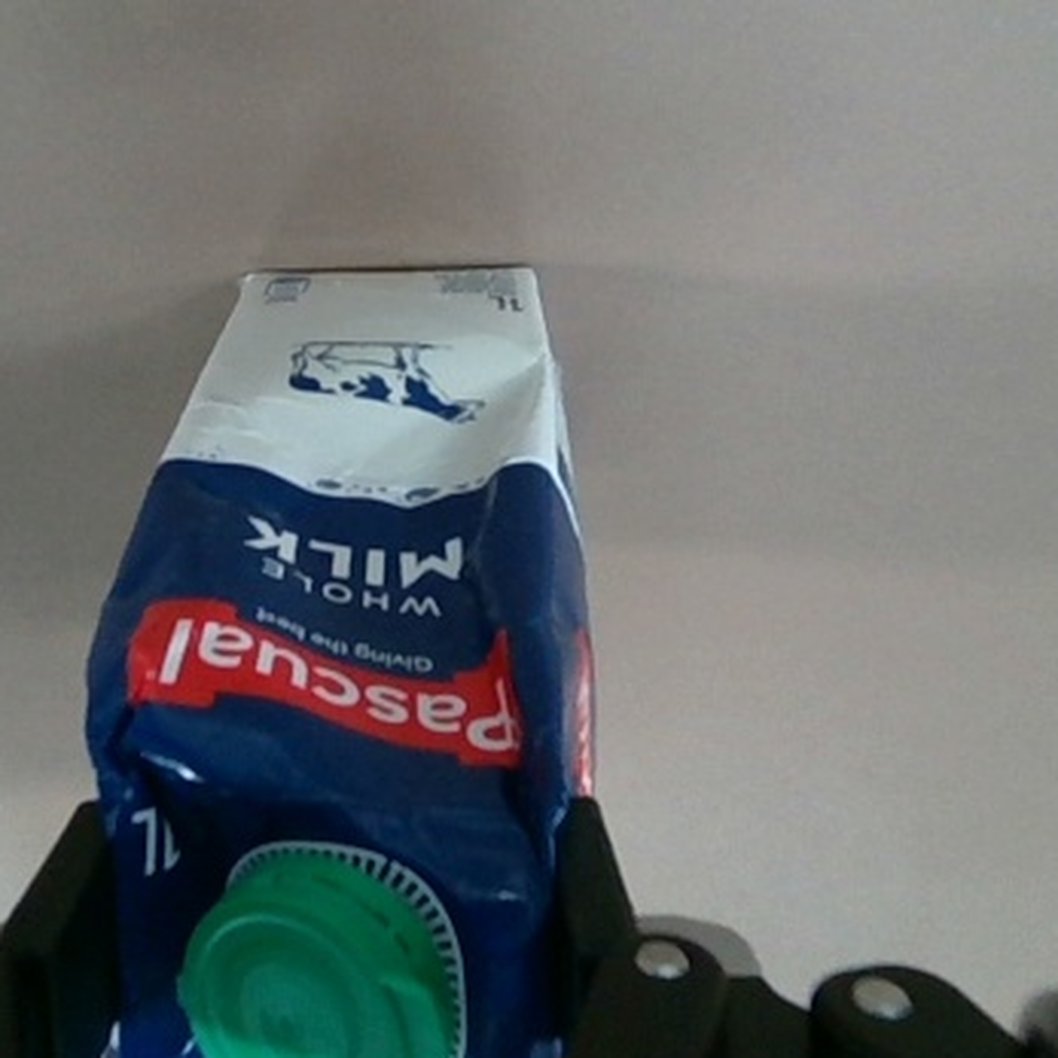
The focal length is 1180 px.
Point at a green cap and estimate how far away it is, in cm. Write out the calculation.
Pixel: (321, 992)
Endpoints: (178, 995), (458, 995)
Apparent size = 458 - 178 = 280 px
Actual size ≈ 3.3 cm
Depth = focal length · actual size / apparent size = 1180 · 3.3 / 280 = 13.9 cm
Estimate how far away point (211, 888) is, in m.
0.143
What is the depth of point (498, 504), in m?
0.200
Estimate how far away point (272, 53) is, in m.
0.277
